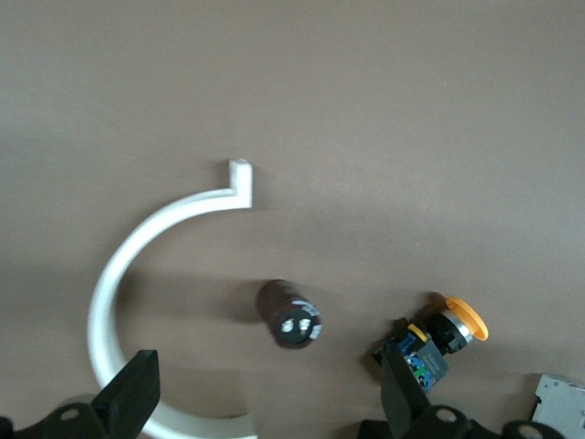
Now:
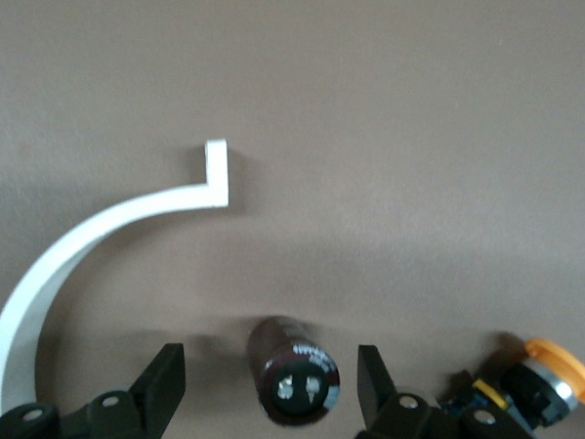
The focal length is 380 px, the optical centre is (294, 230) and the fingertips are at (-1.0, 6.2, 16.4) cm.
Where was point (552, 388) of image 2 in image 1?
[457, 329]
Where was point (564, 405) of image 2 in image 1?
[463, 339]
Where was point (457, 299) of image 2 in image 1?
[401, 269]
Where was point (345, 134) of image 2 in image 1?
[329, 152]
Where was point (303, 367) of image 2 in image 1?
[298, 313]
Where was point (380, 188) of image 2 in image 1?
[351, 191]
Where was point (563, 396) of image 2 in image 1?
[463, 334]
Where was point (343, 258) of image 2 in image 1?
[324, 240]
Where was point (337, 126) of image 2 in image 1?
[324, 147]
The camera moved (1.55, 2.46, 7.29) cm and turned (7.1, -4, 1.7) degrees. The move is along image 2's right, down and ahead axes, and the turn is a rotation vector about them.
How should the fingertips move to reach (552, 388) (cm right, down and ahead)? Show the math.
In image 1: (457, 329)
Lens distortion: small
With the camera's turn undone = (457, 329) rotated by (-7.1, 4, -1.7) degrees = (501, 380)
Shift in x = 501 - 552 = -51 px
Pixels from centre = 501 - 294 = 207 px
Depth = (focal length * move right - pixels from centre * move ahead) / shift = (380 * 1.55 - 207 * 7.29) / (-51) = (589 - 1509.03) / (-51) = -920.03 / (-51) = 18.0 cm
Right of the camera ≈ 12.4 cm
Down from the camera ≈ 7.6 cm
Offset = (right, down, depth) - fingertips = (12.4, 7.6, 18.0) - (-1.0, 6.2, 16.4) = (13.4, 1.4, 1.6) cm
Would the fingertips close on that exact spot? no
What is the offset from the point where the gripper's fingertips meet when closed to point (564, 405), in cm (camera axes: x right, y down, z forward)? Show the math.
In image 1: (463, 339)
Lens distortion: small
With the camera's turn undone = (463, 339) rotated by (-7.1, 4, -1.7) degrees = (509, 391)
Shift in x = 509 - 564 = -55 px
Pixels from centre = 509 - 294 = 215 px
Depth = (focal length * move right - pixels from centre * move ahead) / shift = (380 * 1.55 - 215 * 7.29) / (-55) = (589 - 1567.35) / (-55) = -978.35 / (-55) = 17.8 cm
Right of the camera ≈ 12.8 cm
Down from the camera ≈ 8.3 cm
Offset = (right, down, depth) - fingertips = (12.8, 8.3, 17.8) - (-1.0, 6.2, 16.4) = (13.8, 2.1, 1.4) cm
Would the fingertips close on that exact spot? no
